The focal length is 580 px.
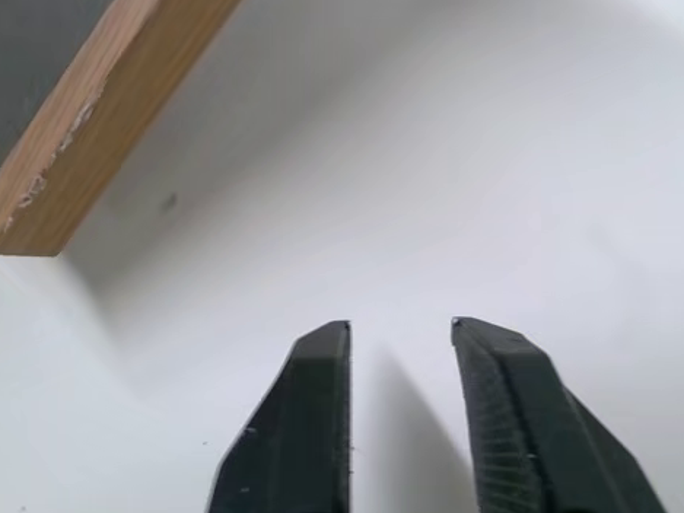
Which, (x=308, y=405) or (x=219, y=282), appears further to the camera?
(x=219, y=282)

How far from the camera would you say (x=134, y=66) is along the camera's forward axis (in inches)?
4.70

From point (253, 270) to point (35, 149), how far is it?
0.177 ft

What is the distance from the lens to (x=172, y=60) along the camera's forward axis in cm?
12.3

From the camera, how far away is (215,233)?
14.7 centimetres

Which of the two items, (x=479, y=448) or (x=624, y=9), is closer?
(x=479, y=448)

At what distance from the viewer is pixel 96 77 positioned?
118mm

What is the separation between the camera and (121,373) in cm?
14.3

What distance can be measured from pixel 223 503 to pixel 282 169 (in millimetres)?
98

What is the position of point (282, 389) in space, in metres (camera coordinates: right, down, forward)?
(-0.008, 0.017, 0.074)

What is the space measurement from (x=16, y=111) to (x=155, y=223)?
0.135 ft

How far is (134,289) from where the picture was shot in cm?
15.0

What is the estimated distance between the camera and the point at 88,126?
122 millimetres

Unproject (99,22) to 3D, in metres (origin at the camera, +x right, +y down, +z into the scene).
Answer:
(-0.050, -0.048, 0.121)

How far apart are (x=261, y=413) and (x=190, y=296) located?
0.079 metres

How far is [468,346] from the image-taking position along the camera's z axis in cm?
8.7

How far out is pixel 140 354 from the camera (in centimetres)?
14.4

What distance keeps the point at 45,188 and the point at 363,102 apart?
0.251 ft

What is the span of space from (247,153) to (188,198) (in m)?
0.019

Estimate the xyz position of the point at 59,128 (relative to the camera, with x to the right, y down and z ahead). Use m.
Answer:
(-0.059, -0.027, 0.122)
